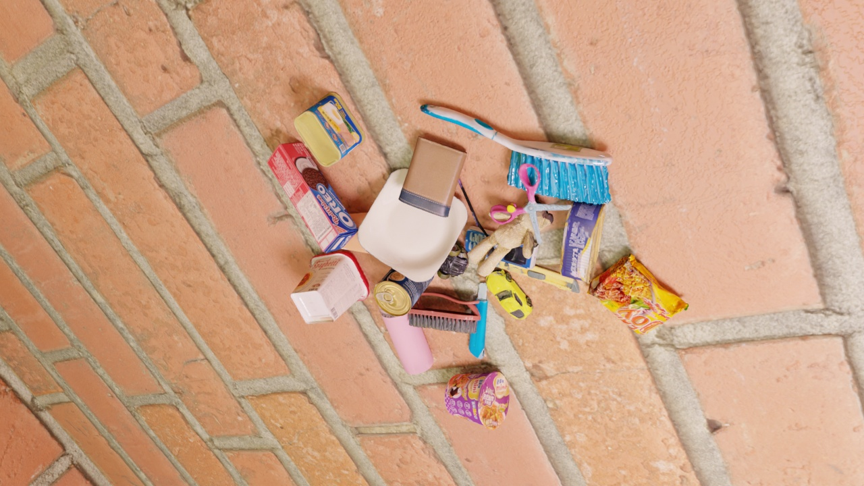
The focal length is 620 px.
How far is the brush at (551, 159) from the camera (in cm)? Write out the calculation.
Opposite edges: (420, 108), (611, 162)
True size across the line of sight: about 30.4 cm
Size in pixels = sqrt((611 - 420)^2 + (162 - 108)^2) = 198 px
Depth = focal length * true size / size in pixels = 620 * 30.4 / 198 = 95.2 cm
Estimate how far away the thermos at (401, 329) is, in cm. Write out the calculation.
Opposite edges: (386, 280), (420, 373)
True size across the line of sight: about 20.0 cm
Size in pixels = sqrt((420 - 386)^2 + (373 - 280)^2) = 99 px
Depth = focal length * true size / size in pixels = 620 * 20.0 / 99 = 125.3 cm
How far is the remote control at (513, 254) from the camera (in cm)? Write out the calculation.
Opposite edges: (464, 241), (536, 257)
True size across the line of sight: about 12.6 cm
Size in pixels = sqrt((536 - 464)^2 + (257 - 241)^2) = 74 px
Depth = focal length * true size / size in pixels = 620 * 12.6 / 74 = 105.6 cm
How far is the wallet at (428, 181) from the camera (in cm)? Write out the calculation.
Opposite edges: (442, 144), (422, 210)
True size across the line of sight: about 11.2 cm
Size in pixels = sqrt((442 - 422)^2 + (210 - 144)^2) = 69 px
Depth = focal length * true size / size in pixels = 620 * 11.2 / 69 = 100.6 cm
